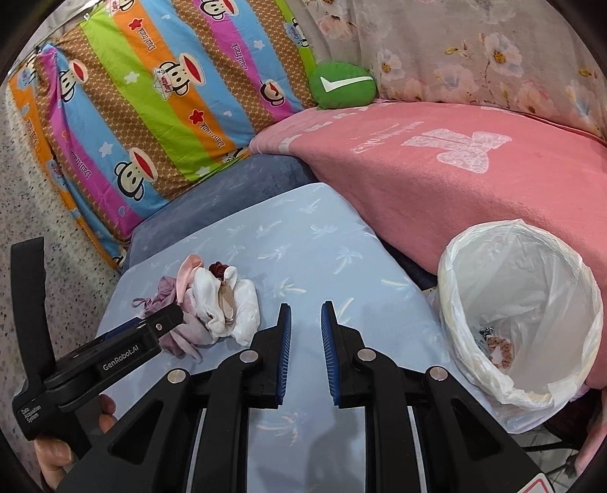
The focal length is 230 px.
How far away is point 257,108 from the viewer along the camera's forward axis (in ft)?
3.079

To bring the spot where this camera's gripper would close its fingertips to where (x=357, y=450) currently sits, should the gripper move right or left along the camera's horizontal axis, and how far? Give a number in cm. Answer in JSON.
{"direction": "right", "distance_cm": 4.3}

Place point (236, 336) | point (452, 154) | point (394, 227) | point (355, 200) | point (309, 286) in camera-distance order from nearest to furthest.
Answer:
point (236, 336) < point (309, 286) < point (452, 154) < point (394, 227) < point (355, 200)

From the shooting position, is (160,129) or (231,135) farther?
(231,135)

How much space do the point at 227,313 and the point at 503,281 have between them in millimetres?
416

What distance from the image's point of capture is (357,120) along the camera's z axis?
0.726 m

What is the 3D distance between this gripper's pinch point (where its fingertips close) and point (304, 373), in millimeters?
121

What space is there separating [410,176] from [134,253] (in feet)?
2.767

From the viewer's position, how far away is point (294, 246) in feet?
1.246

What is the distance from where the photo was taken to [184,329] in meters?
0.260

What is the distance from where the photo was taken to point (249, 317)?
261 millimetres

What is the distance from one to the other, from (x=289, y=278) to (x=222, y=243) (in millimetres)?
208

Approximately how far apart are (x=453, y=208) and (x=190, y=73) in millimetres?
1049

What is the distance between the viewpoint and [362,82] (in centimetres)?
94.4

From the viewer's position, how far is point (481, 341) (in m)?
0.303

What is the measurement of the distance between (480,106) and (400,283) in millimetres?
914

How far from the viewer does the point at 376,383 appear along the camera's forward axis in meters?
0.065

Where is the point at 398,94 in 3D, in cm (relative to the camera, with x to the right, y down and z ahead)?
(46.1, -80.0, 90.0)

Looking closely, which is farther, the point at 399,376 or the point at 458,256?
the point at 458,256

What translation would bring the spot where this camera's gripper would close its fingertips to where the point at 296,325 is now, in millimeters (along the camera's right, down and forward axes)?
(-12, 45, 137)

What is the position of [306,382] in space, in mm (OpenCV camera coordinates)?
(2, 126, 210)

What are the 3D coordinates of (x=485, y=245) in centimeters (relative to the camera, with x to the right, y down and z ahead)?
(25.4, -1.5, 26.1)

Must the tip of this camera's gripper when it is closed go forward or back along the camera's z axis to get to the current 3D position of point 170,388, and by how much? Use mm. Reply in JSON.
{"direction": "back", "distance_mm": 71}

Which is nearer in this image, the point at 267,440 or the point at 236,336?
the point at 267,440

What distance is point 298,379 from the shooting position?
21.4cm

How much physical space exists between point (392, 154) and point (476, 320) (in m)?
0.366

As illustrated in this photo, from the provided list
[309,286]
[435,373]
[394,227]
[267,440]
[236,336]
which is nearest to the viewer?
[435,373]
